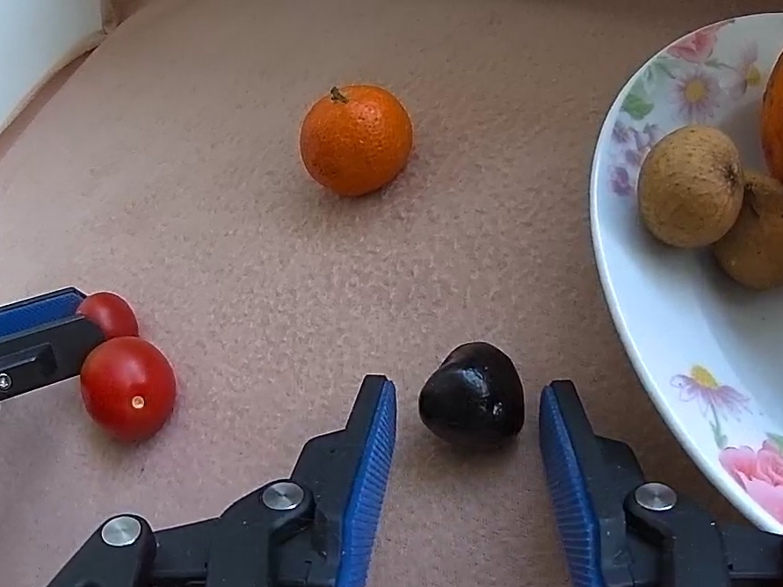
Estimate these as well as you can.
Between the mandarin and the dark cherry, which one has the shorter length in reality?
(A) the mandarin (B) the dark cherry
(B)
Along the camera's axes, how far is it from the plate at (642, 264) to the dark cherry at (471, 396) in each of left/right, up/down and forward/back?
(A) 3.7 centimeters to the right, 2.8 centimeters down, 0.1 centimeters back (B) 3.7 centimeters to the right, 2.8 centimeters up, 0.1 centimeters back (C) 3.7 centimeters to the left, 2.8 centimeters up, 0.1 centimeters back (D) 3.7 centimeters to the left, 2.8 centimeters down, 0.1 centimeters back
(D)
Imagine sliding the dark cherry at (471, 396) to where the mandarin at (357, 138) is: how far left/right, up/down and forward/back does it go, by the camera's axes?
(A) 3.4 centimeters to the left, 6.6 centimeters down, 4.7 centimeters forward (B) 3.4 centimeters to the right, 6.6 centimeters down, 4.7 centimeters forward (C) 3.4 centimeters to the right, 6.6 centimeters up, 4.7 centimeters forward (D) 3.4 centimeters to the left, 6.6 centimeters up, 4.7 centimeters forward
(D)
